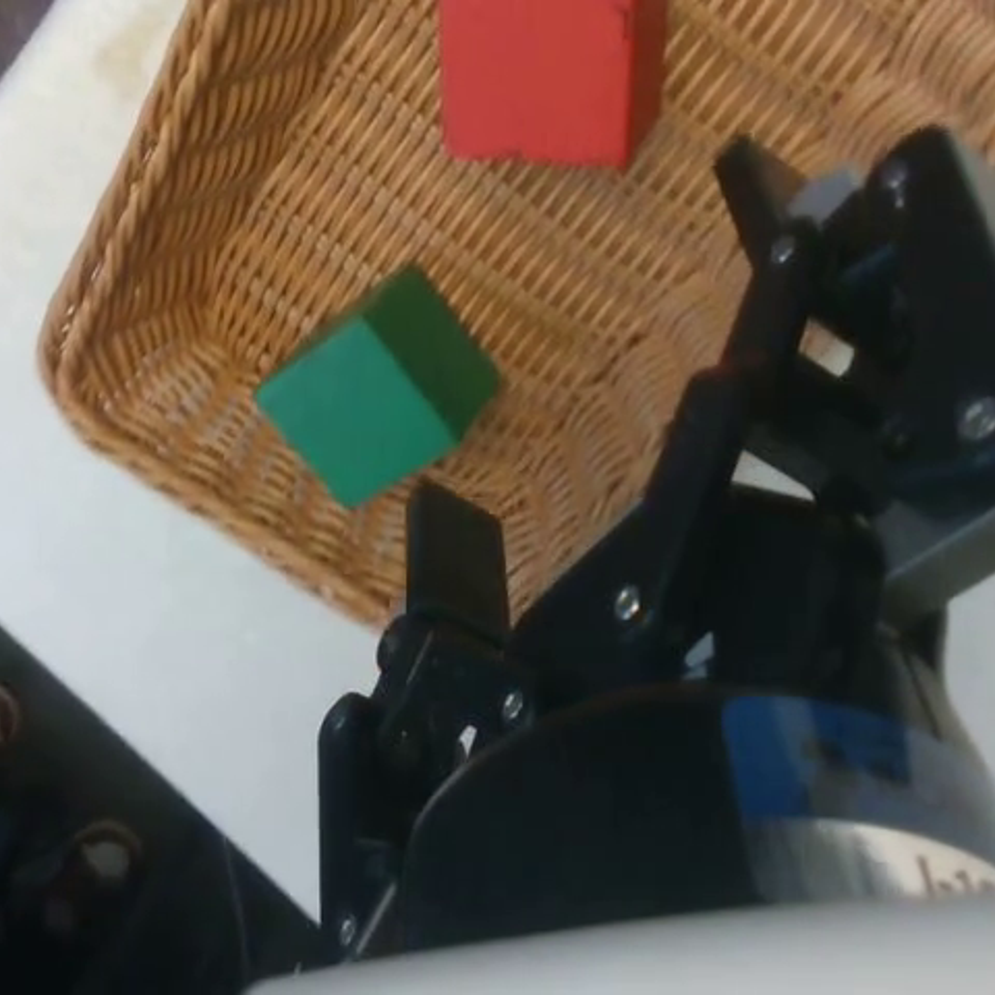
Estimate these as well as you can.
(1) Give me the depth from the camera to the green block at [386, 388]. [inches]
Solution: About 14.8 in.
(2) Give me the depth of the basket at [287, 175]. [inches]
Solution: About 16.1 in.
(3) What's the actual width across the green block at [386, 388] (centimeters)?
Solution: About 6.5 cm.
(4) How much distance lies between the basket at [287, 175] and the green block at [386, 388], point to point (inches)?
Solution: 3.4 in
